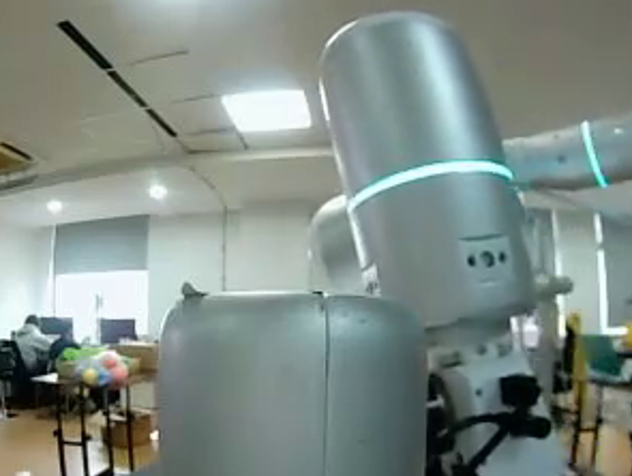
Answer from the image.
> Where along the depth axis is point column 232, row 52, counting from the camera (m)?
2.603 meters
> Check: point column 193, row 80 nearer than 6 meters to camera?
yes
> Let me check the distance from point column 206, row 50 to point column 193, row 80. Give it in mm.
375 millimeters
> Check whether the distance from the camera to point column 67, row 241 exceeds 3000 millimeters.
yes
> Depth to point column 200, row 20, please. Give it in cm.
224.3 centimeters
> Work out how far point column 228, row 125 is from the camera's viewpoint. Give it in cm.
362.7 centimeters
